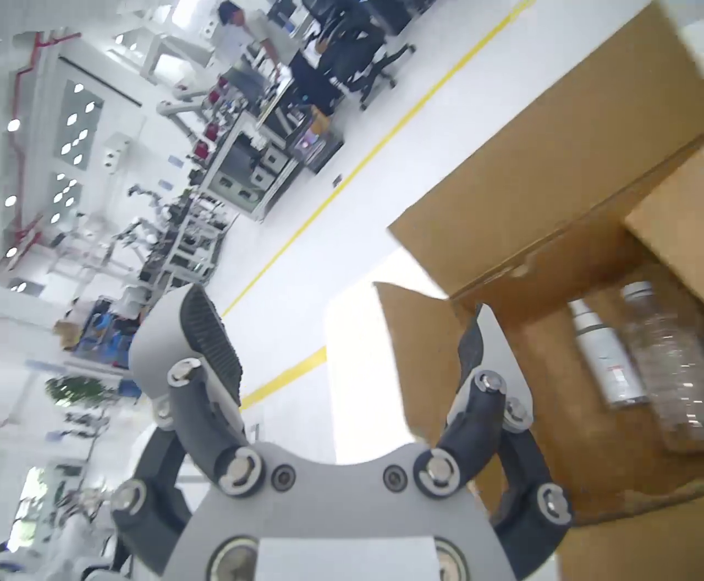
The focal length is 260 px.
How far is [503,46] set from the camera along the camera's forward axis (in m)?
1.468

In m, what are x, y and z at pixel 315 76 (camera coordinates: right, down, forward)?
(-0.305, -2.401, 2.805)

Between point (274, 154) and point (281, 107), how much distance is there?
20.56 inches

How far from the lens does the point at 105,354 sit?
4.379m

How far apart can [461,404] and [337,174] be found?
2.613m

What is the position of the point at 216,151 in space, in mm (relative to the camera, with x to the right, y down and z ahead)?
(-1500, -1680, 3032)

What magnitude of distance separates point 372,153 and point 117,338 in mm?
5148

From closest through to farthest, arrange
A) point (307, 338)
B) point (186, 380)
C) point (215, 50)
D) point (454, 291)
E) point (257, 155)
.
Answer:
point (186, 380) < point (454, 291) < point (307, 338) < point (257, 155) < point (215, 50)

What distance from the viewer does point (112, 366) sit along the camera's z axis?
4443 millimetres

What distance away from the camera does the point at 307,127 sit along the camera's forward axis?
2.494 meters

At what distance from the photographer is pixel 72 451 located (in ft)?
13.879

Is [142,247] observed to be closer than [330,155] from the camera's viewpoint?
No

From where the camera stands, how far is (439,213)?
29.3cm

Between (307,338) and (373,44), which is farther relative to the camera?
(373,44)

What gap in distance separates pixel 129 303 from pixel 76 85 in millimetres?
3991

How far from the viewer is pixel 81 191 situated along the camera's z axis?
4.710 m

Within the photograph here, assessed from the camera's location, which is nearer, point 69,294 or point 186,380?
point 186,380

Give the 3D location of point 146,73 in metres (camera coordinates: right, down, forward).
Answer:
(-3.446, -3.833, 4.206)

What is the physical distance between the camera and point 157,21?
13.862 ft

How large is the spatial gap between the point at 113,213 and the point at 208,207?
2.061 metres

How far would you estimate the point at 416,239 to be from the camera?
0.313 meters

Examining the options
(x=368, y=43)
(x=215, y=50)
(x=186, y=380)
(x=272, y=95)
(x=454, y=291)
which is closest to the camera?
(x=186, y=380)

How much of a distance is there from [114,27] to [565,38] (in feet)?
21.610
